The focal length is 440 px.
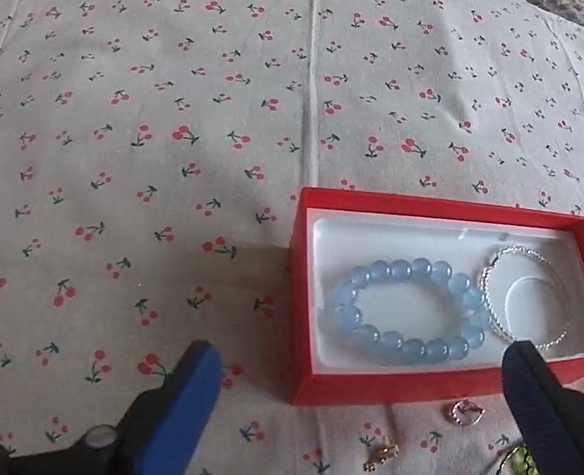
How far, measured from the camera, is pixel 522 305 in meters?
0.212

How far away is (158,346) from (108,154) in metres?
0.132

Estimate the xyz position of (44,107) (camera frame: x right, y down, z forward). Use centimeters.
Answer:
(-18.8, -9.4, 27.7)

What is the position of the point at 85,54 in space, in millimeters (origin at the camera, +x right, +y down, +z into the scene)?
(-177, -149, 311)

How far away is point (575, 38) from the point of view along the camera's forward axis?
42.3cm

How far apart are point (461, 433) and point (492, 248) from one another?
0.344 feet

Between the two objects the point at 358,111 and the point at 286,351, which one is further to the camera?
the point at 358,111

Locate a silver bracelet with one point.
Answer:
(526, 303)

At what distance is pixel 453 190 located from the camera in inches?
11.13

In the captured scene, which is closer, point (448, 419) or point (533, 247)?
point (448, 419)

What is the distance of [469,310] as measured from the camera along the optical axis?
203 mm

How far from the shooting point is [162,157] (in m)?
0.266

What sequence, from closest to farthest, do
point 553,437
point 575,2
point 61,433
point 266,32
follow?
point 553,437 → point 61,433 → point 266,32 → point 575,2

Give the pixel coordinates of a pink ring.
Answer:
(464, 413)

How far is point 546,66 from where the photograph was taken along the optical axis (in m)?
0.376

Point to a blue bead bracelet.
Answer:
(410, 314)

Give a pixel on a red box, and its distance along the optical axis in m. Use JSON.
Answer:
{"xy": [300, 286], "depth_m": 0.193}

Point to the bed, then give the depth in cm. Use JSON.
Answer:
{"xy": [166, 88], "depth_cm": 30.0}

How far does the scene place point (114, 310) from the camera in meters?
0.211

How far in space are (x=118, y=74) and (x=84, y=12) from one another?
0.308 feet

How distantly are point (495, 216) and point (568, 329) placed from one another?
7.8cm

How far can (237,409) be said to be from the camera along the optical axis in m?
0.194
